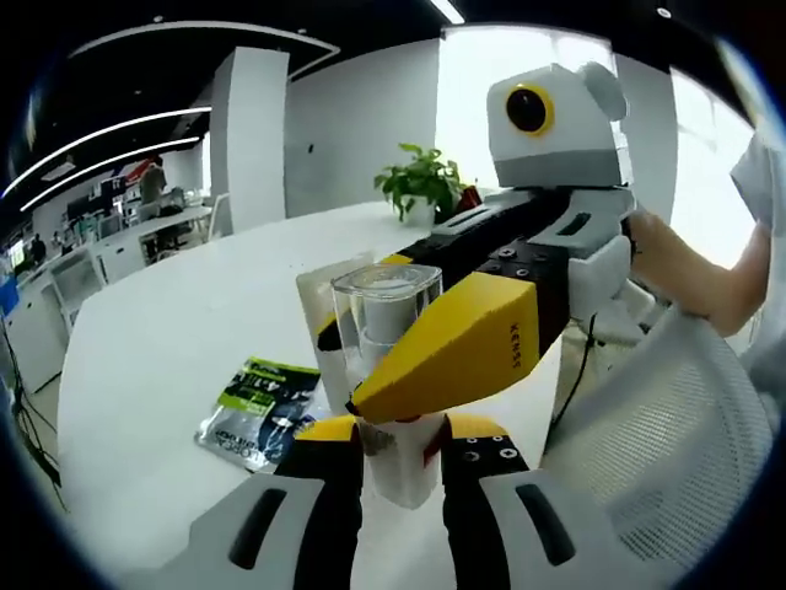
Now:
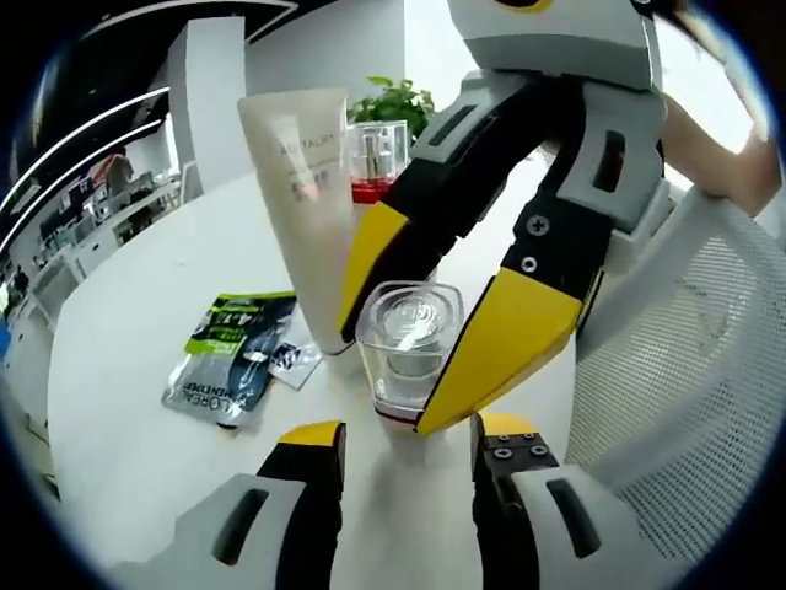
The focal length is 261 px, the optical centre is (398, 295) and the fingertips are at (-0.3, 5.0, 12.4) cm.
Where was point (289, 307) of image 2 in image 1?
[313, 384]
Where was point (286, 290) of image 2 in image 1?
[311, 367]
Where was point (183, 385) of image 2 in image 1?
[215, 431]
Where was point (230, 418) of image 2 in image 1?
[258, 467]
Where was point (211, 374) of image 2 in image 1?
[243, 428]
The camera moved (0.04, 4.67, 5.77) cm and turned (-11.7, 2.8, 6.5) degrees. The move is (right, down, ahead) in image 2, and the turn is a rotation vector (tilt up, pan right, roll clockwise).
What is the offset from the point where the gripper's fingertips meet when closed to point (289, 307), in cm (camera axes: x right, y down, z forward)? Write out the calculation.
In image 1: (313, 384)
Lens distortion: too large to triangulate
Estimated depth ~ 24.8 cm
Right of the camera ~ -11.1 cm
Down from the camera ~ 1.3 cm
From the fingertips = (right, down, depth) - fingertips = (-11.1, 1.3, 24.8) - (-0.3, 5.0, 12.4) = (-10.8, -3.7, 12.4) cm
Is that point where the fingertips would close? no
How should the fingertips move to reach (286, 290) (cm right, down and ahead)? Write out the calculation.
In image 1: (311, 367)
Lens distortion: too large to triangulate
Estimated depth ~ 27.6 cm
Right of the camera ~ -12.6 cm
Down from the camera ~ -0.5 cm
From the fingertips = (right, down, depth) - fingertips = (-12.6, -0.5, 27.6) - (-0.3, 5.0, 12.4) = (-12.3, -5.5, 15.2) cm
Is that point where the fingertips would close? no
